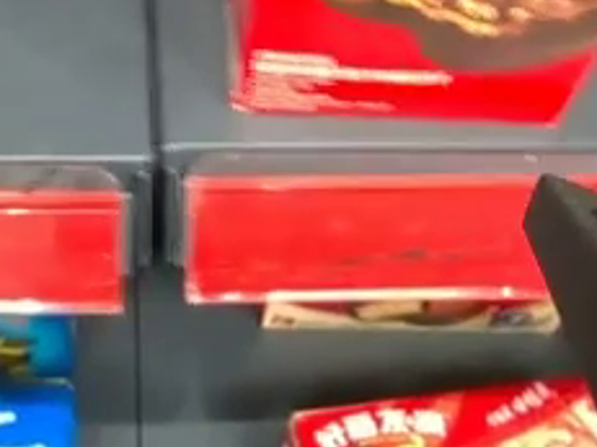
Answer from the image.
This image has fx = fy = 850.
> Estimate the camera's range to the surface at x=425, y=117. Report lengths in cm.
About 26.7 centimetres.
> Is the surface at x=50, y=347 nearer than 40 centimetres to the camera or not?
no
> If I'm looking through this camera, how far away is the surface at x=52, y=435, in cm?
Around 48.1 centimetres.
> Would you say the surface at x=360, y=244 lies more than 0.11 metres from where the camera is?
yes
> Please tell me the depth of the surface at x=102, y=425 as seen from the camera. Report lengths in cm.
Its depth is about 61.9 centimetres.
